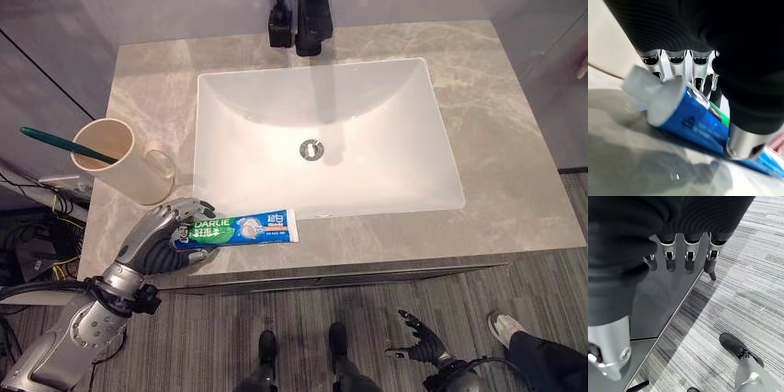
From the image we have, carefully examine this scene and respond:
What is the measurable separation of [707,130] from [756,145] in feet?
0.155

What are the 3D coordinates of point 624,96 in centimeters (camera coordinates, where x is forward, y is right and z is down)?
(15.1, -7.1, -0.2)

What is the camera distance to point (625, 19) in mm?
65

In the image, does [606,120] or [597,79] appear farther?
[597,79]

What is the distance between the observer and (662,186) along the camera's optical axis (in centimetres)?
7.6

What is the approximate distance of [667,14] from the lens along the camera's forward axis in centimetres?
5.8

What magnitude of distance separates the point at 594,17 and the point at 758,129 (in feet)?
0.781

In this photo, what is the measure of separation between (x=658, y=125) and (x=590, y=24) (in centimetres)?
17.4

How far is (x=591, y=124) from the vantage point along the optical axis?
8.7 cm

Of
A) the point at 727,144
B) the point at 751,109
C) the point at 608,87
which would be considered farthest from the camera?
the point at 608,87

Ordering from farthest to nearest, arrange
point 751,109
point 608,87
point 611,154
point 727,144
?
point 608,87 > point 727,144 > point 611,154 > point 751,109

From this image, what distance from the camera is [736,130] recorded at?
88mm

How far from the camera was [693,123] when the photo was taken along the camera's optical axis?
4.80 inches

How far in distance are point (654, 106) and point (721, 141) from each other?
0.078m

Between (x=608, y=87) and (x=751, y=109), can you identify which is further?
(x=608, y=87)

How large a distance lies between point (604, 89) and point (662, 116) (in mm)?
73

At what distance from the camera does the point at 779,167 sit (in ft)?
0.666

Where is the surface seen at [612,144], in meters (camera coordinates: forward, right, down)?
(0.083, -0.047, 0.030)

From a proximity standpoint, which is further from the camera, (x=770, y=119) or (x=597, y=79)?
(x=597, y=79)

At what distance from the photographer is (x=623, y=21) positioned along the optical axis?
0.067 metres

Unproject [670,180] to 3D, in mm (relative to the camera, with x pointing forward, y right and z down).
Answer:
(83, -10, 55)

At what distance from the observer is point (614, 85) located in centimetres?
16.3
